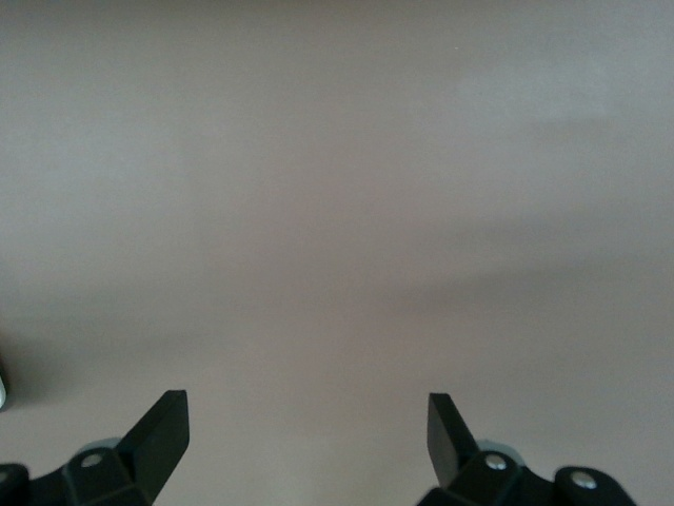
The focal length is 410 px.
closer: pixel (424, 104) or pixel (132, 480)	pixel (132, 480)
closer: pixel (16, 112) or pixel (368, 481)	pixel (16, 112)
closer: pixel (347, 408) or pixel (404, 63)	pixel (404, 63)
range to pixel (271, 283) (centimeters)	54.7
pixel (368, 481)–pixel (404, 63) distance (centimeters)	59.4
direct distance pixel (132, 480)–pixel (347, 408) (centimeters)	51.1
